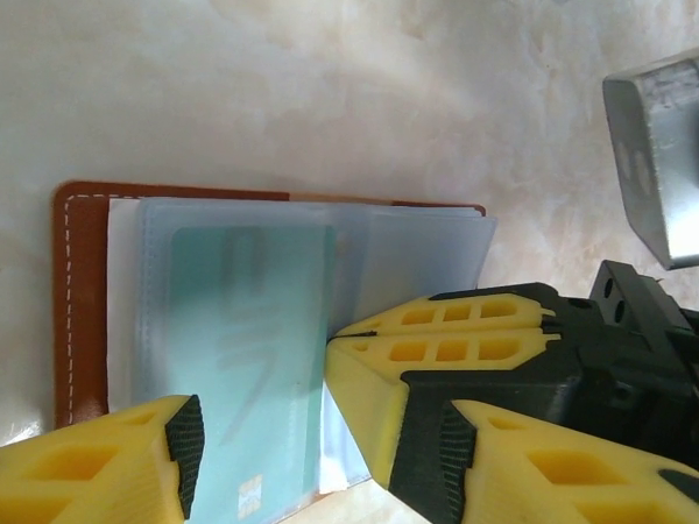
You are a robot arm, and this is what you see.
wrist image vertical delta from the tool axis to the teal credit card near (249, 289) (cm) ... 1.2 up
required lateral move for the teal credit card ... left
